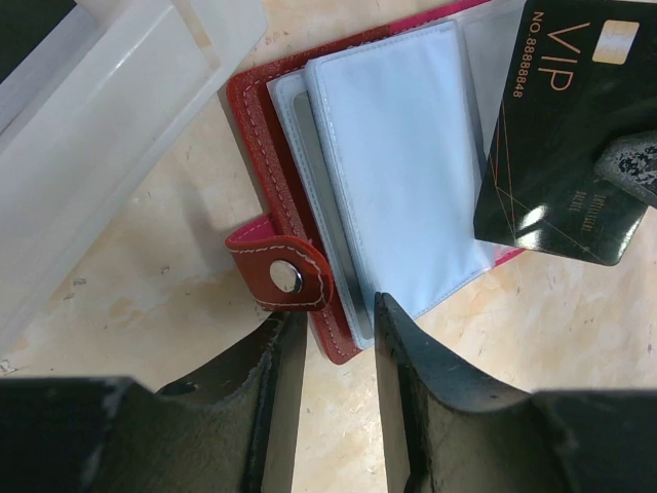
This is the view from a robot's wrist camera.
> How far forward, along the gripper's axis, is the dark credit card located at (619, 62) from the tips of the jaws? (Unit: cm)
The dark credit card located at (619, 62) is 4.2 centimeters ahead.
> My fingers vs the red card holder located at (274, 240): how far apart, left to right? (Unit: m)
For the red card holder located at (274, 240): 0.018 meters to the left.
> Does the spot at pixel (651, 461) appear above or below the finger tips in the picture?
In the picture, the spot at pixel (651, 461) is below the finger tips.
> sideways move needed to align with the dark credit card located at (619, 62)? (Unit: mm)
My estimate is 82 millimeters to the right.
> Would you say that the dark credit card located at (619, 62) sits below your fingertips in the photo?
No.
